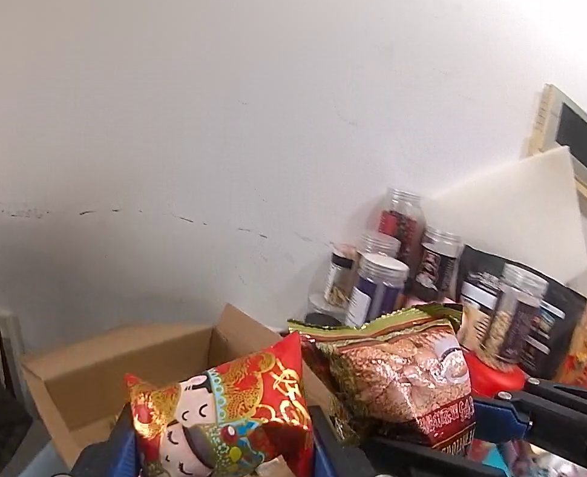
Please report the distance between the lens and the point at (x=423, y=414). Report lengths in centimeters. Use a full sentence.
From the viewpoint of this photo, the point at (x=423, y=414) is 10.7cm away.
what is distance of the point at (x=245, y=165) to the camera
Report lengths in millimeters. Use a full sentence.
In camera coordinates, the point at (x=245, y=165) has a depth of 606mm.
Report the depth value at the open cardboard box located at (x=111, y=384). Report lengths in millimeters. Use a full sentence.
Seen from the camera, the open cardboard box located at (x=111, y=384) lies at a depth of 355mm.
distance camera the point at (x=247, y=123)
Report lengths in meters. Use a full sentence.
The estimated depth of the point at (x=247, y=123) from the camera is 0.591m.
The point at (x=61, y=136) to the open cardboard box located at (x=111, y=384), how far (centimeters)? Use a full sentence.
In the real scene, the point at (x=61, y=136) and the open cardboard box located at (x=111, y=384) are separated by 50.1cm, point to point.
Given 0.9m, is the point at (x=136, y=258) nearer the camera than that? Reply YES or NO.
YES
